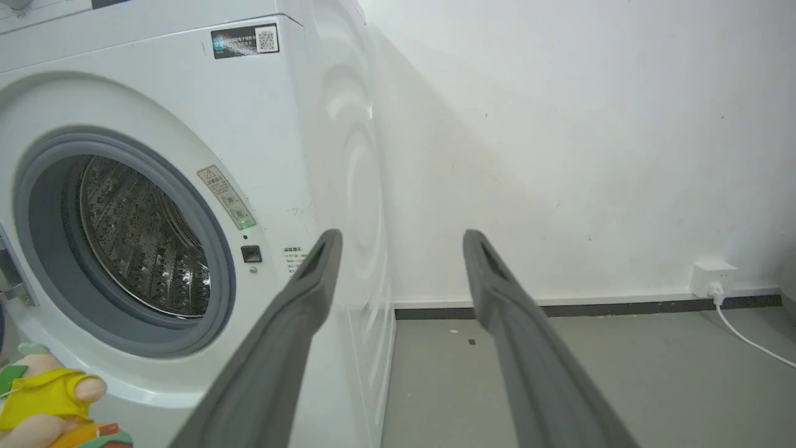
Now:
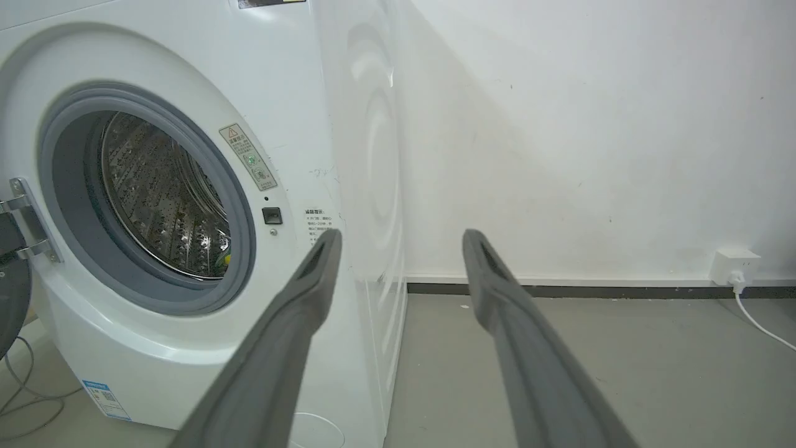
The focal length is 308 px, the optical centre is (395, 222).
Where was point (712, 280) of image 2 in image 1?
[693, 293]
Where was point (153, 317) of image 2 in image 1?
[131, 359]
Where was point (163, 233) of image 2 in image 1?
[143, 269]
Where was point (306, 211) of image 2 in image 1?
[285, 249]
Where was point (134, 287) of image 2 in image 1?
[111, 329]
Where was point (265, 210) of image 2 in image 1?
[244, 248]
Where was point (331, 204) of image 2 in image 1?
[309, 241]
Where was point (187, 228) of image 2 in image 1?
[168, 264]
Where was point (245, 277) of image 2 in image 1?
[226, 315]
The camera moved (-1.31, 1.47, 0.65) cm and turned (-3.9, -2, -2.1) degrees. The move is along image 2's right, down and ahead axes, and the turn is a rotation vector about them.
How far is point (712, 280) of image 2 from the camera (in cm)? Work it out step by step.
Same point in image 1: (693, 293)
Lens distortion: too large to triangulate
Estimated depth ≈ 83.3 cm
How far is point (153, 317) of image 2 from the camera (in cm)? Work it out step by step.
Same point in image 1: (131, 359)
Lens distortion: too large to triangulate
Estimated depth ≈ 49.5 cm
